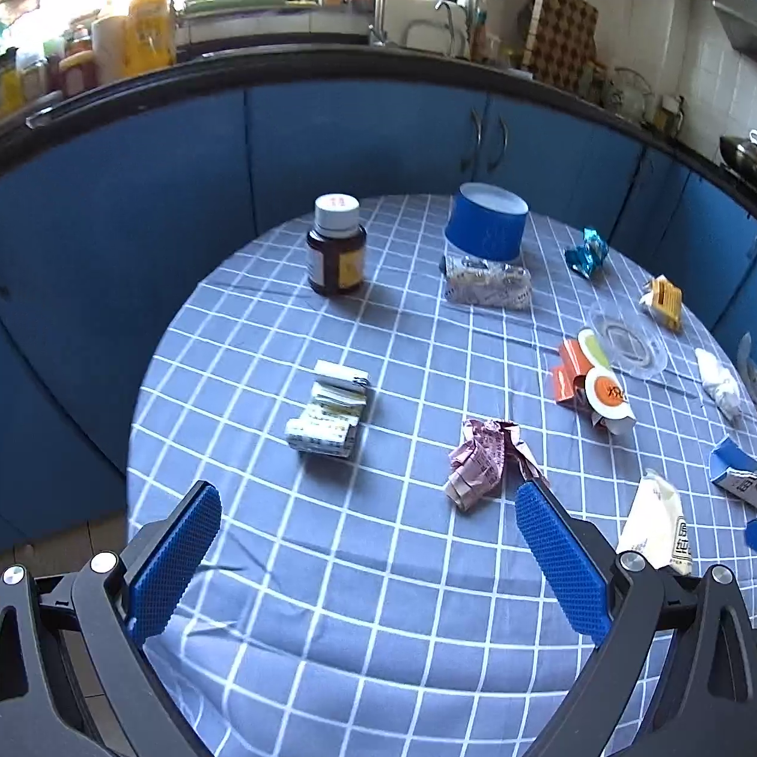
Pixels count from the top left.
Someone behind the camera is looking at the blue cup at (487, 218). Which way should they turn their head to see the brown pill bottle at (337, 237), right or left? Left.
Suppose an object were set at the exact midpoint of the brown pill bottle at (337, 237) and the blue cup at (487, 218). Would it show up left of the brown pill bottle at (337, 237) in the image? No.
